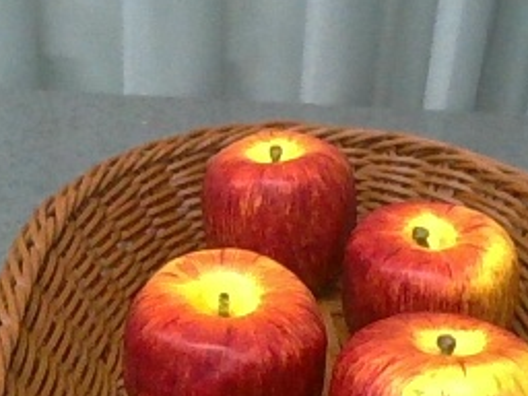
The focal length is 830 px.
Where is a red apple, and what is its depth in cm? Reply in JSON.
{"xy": [415, 254], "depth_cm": 30.5}
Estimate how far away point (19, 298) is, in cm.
28.4
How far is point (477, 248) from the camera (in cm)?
30.6
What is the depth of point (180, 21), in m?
0.638
